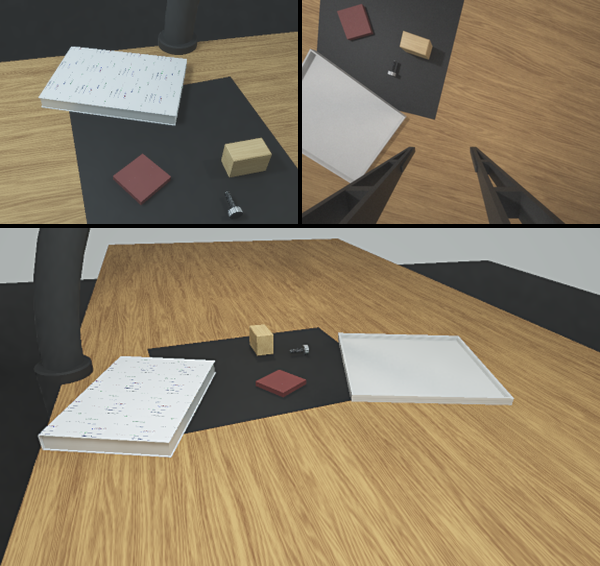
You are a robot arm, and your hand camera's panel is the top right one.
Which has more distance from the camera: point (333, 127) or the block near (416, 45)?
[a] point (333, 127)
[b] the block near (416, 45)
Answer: [a] point (333, 127)
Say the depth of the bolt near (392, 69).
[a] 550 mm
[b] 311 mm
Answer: [b] 311 mm
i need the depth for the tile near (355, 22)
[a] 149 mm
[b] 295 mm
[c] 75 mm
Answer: [b] 295 mm
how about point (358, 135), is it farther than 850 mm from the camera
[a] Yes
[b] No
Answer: [b] No
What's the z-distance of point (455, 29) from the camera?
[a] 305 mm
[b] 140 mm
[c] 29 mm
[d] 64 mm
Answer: [a] 305 mm
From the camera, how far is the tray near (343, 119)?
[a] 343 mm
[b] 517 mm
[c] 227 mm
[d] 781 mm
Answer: [a] 343 mm
